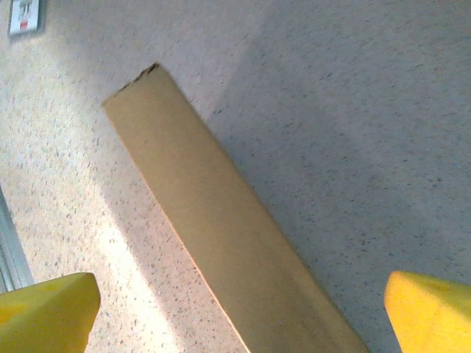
the cardboard @ (280, 312) alignment move from the tool axis: 2.1 cm right / 5.2 cm down
camera range to the cardboard @ (280, 312): 14.5 cm
